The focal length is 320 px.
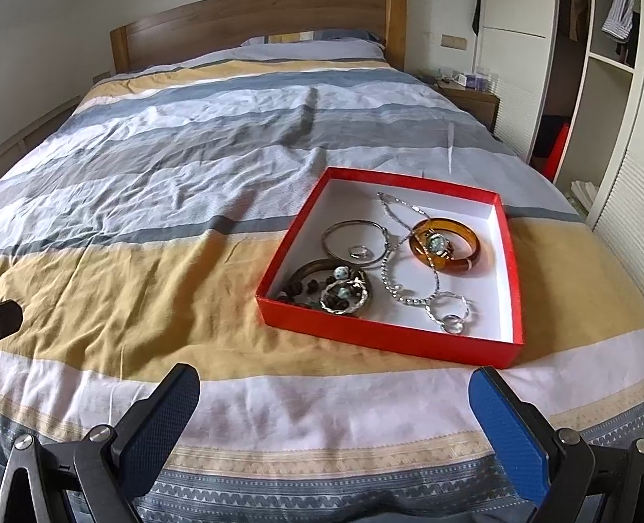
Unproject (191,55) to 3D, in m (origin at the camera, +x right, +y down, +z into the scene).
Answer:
(-0.810, -1.271, 1.529)

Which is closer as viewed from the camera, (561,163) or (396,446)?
(396,446)

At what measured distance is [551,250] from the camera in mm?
288

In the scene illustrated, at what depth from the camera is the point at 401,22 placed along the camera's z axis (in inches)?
55.70

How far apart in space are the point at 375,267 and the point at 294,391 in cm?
14.5

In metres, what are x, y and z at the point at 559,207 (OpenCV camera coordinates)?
(0.335, -0.081, 0.355)

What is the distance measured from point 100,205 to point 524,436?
57.2 centimetres

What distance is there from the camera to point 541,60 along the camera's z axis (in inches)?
37.57

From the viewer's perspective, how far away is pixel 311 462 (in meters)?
0.169

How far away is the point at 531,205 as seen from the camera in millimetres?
348

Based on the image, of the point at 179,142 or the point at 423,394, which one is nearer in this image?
the point at 423,394

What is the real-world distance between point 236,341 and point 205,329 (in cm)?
3.3

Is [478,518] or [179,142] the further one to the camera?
[179,142]

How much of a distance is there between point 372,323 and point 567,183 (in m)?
1.483

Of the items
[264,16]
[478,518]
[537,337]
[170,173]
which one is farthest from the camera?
[264,16]

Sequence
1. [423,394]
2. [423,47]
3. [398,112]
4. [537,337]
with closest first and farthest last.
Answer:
[423,394] → [537,337] → [398,112] → [423,47]

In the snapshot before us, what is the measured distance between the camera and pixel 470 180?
39.5cm

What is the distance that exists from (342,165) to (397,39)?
161.5 centimetres

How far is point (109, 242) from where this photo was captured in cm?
35.3

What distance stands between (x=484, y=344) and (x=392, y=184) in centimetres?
22.3

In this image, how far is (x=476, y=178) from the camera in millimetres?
405

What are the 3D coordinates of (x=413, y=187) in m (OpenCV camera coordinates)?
(0.105, -0.087, 0.352)

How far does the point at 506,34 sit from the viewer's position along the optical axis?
1.163m
